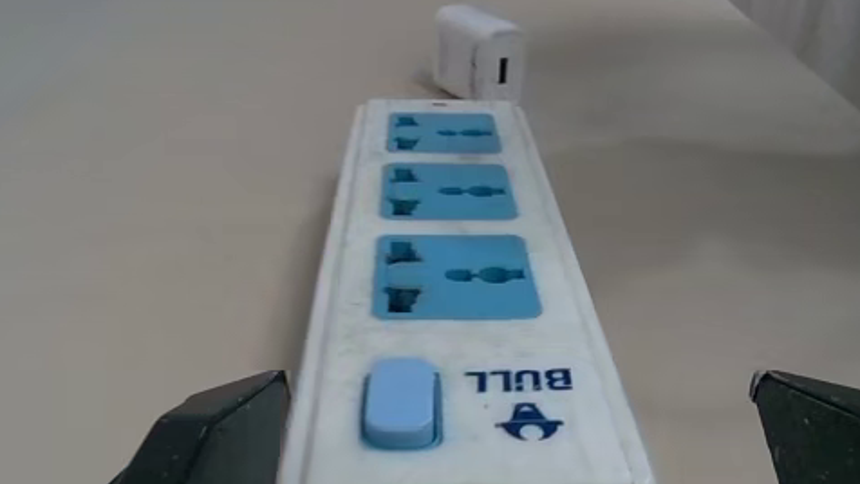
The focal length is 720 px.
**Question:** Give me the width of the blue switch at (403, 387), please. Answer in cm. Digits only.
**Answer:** 1.2

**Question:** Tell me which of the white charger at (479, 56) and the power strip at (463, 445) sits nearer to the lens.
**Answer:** power strip

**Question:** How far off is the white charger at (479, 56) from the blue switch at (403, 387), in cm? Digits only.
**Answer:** 22.3

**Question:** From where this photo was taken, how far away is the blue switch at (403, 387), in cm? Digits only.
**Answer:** 11.6

